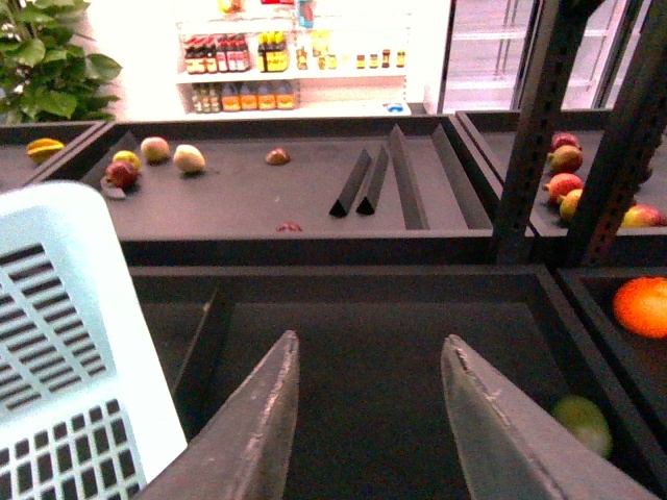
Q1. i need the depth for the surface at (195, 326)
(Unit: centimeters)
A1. I'd estimate 73.7 centimeters.

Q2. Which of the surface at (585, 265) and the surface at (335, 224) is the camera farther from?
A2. The farther one is the surface at (335, 224).

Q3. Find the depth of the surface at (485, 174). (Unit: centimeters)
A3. Roughly 102.3 centimeters.

